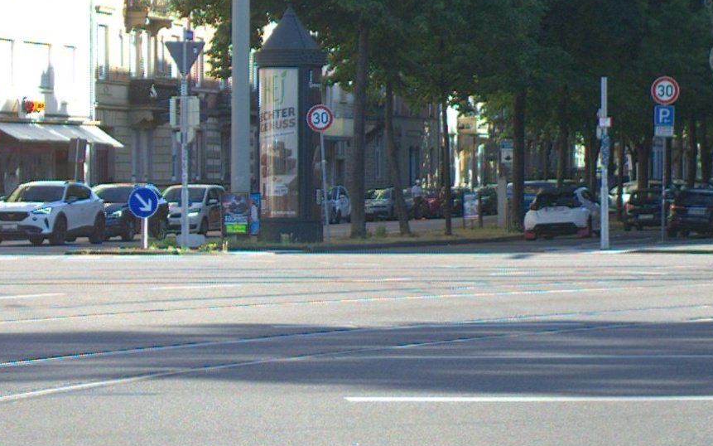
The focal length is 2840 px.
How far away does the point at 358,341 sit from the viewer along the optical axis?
864 inches

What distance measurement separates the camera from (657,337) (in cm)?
2276

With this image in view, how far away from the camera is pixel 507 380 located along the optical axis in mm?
18632

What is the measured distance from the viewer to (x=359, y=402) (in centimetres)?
1687

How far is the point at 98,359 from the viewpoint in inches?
778

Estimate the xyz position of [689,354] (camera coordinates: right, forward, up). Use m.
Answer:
(2.42, 20.78, -0.95)

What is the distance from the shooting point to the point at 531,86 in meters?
79.0

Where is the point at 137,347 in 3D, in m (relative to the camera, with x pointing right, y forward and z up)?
(-1.64, 21.22, -0.93)

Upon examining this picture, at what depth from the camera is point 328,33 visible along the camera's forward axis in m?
65.2

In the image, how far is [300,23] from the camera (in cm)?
7289

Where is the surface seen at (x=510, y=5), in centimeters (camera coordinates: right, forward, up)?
(379, 7004, 532)

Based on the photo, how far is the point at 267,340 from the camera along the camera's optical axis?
22.3m

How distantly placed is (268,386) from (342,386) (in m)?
0.46
